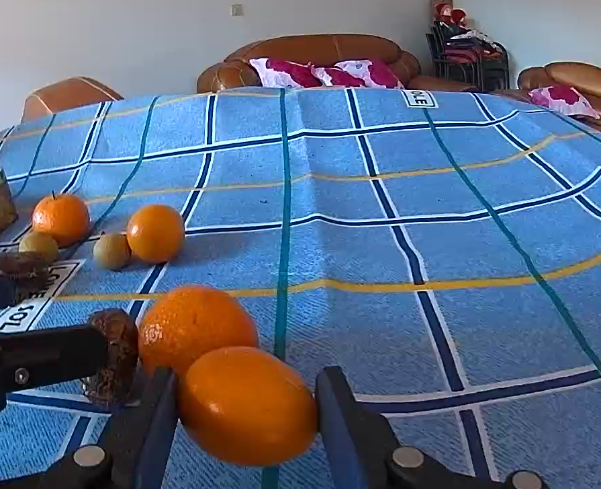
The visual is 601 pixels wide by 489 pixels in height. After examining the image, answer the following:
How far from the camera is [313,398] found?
111 millimetres

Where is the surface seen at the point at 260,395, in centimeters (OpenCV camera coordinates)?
(-1.0, 3.9, 10.2)

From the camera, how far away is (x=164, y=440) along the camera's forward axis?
0.287 ft

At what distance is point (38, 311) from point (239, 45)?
115.87 inches

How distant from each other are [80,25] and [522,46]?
3757 millimetres

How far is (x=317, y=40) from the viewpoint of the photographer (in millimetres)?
2871

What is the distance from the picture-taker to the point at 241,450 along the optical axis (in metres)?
0.10

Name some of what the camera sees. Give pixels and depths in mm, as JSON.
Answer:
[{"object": "small orange", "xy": [247, 405], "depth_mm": 100}, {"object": "big orange", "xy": [196, 325], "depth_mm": 138}, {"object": "dark wrinkled fruit", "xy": [113, 356], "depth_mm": 133}]

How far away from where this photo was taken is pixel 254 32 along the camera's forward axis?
2.76 m

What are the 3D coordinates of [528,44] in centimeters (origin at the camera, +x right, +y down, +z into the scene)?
(224.9, -192.1, 320.2)

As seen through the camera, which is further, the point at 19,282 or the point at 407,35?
the point at 407,35

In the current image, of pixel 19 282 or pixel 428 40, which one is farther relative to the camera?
pixel 428 40

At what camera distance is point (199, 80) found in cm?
261.4

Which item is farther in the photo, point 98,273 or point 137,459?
point 98,273

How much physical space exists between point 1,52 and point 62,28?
40.4 centimetres

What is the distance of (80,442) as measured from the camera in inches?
5.13

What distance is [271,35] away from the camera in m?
2.85

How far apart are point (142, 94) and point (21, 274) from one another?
2606 millimetres
